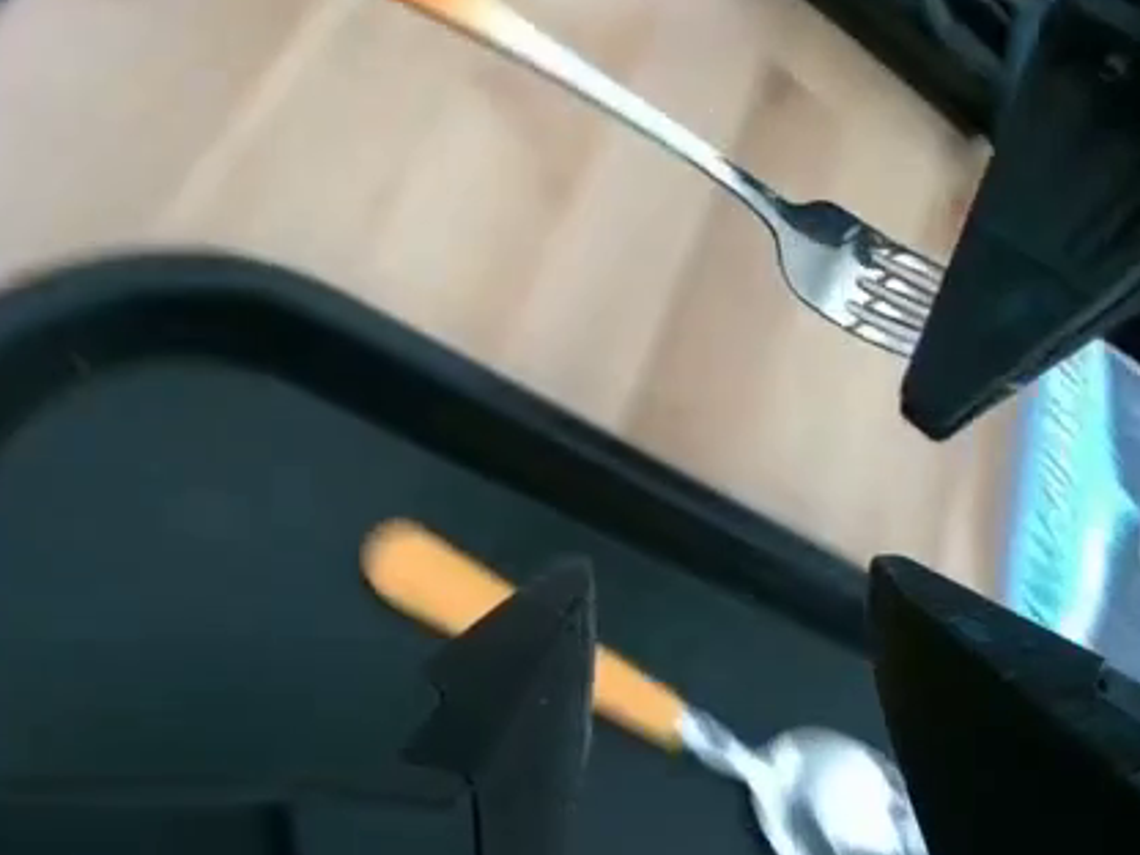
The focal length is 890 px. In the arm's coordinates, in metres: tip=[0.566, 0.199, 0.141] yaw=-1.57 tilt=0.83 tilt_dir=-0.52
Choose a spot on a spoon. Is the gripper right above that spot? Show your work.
Spoon: at (642, 705)
Spot straight below the gripper: (435, 665)
Gap right in the image ≈ 0.056 m
Gap up in the image ≈ -0.008 m
Image right, in the arm's axes = (cos(yaw), sin(yaw)) = (cos(-1.57), sin(-1.57)) = (0.001, -1.000)
Image up, in the arm's axes = (-sin(yaw), cos(yaw)) = (1.000, 0.001)
Move = gap right × image right + gap up × image up = 0.056 × (0.001, -1.000) + (-0.008) × (1.000, 0.001) = (-0.008, -0.056) m
New position = tip + move = (0.566, 0.199) + (-0.008, -0.056) = (0.558, 0.143) m
Length of the move = √((-0.008)² + (-0.056)²) = 0.057 m
Lined up (within 0.02 m)? 0.057 ≥ 0.02, so no
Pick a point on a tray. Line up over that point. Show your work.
Tray: at (36, 568)
Spot straight below the gripper: (435, 665)
Gap right in the image ≈ -0.090 m
Gap up in the image ≈ 0.017 m
Image right, in the arm's axes = (cos(yaw), sin(yaw)) = (cos(-1.57), sin(-1.57)) = (0.001, -1.000)
Image up, in the arm's axes = (-sin(yaw), cos(yaw)) = (1.000, 0.001)
Move = gap right × image right + gap up × image up = -0.090 × (0.001, -1.000) + 0.017 × (1.000, 0.001) = (0.017, 0.090) m
New position = tip + move = (0.566, 0.199) + (0.017, 0.090) = (0.583, 0.289) m
Length of the move = √(0.017² + 0.090²) = 0.092 m
Lined up before moving (within 0.02 m)? 0.092 ≥ 0.02, so no
